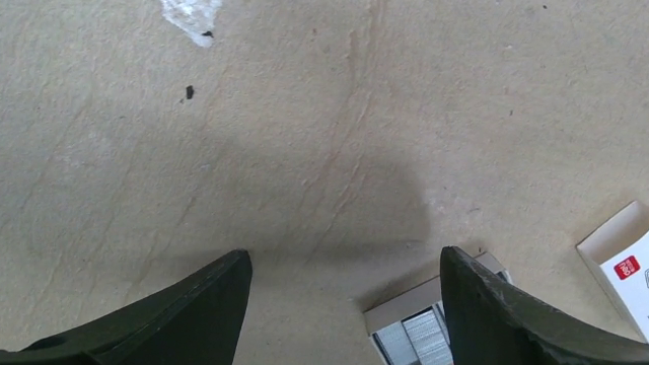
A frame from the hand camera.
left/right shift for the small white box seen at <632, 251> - 4 inches to the right
